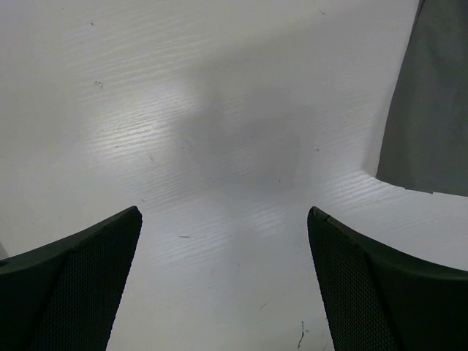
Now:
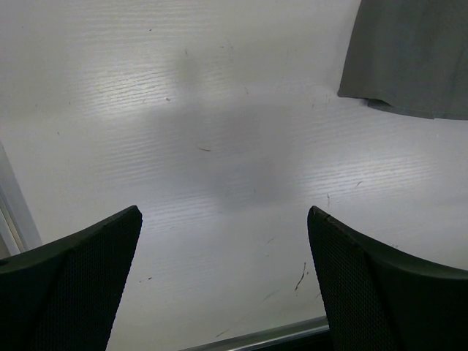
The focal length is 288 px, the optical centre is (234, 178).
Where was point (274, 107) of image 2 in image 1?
[241, 190]
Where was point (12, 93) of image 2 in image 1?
[13, 219]
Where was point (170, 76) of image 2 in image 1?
[141, 181]
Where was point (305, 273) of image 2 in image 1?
[304, 331]
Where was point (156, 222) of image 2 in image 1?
[152, 304]
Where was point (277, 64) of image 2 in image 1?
[236, 153]
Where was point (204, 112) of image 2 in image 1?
[177, 206]
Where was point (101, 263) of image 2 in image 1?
on the gripper
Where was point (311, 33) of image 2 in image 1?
[262, 120]
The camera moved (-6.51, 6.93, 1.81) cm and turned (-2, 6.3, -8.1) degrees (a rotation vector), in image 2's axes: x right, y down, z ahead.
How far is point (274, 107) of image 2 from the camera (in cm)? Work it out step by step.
Same point in image 1: (241, 190)
Lens distortion: small
With the camera's turn undone = (241, 190) rotated by (2, -6.3, 8.1) degrees = (208, 179)
Parallax in y = 179 - 107 = 72 px
Pixels from centre = 179 - 178 = 1 px
Depth = (focal length * move down - pixels from centre * move ahead) / parallax = (288 * 6.93 - 1 * 1.81) / 72 = (1995.84 - 1.81) / 72 = 1994.03 / 72 = 27.7 cm
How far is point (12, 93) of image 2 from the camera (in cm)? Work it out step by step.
Same point in image 1: (13, 219)
Lens distortion: small
With the camera's turn undone = (13, 219) rotated by (2, -6.3, 8.1) degrees = (-45, 175)
Parallax in y = 175 - 93 = 82 px
Pixels from centre = 175 - 178 = -3 px
Depth = (focal length * move down - pixels from centre * move ahead) / parallax = (288 * 6.93 - (-3) * 1.81) / 82 = (1995.84 - (-5.43)) / 82 = 2001.27 / 82 = 24.4 cm
